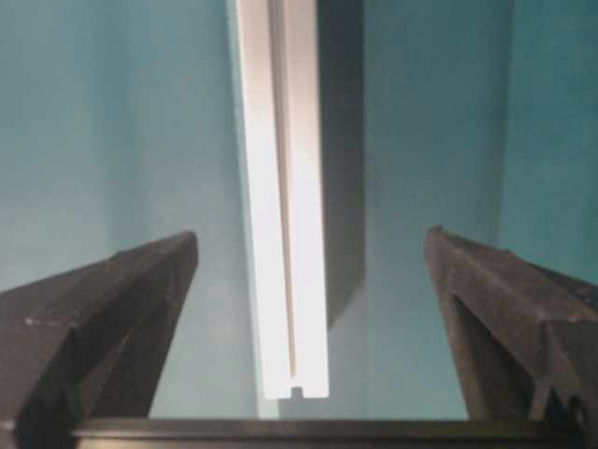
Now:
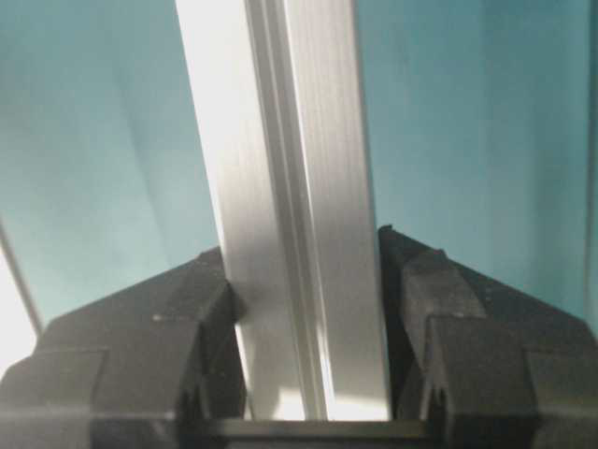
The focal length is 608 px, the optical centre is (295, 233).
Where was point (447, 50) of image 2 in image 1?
[441, 164]
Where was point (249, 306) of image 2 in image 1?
moved
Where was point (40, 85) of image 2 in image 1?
out of view
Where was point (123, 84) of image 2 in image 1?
out of view
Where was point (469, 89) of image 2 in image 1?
[464, 218]
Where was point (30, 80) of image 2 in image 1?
out of view
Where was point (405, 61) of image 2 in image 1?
[384, 170]
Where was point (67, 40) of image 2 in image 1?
out of view
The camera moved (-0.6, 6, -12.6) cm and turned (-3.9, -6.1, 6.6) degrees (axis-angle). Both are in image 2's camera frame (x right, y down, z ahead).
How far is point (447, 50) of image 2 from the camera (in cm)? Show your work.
Same point in image 1: (441, 164)
Lens distortion: small
Without the rotation = (441, 164) rotated by (3.9, 6.1, -6.6) degrees = (502, 98)
Shift in x = 502 - 447 = 55 px
Pixels from centre = 502 - 295 = 207 px
Depth = (focal length * move right - pixels from centre * move ahead) / shift = (608 * (-0.6) - 207 * (-12.6)) / 55 = (-364.8 - (-2608.2)) / 55 = 2243.4 / 55 = 40.8 cm
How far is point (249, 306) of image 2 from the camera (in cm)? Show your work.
Same point in image 1: it moved, so can't triangulate
Depth by eye ≈ 11.3 cm
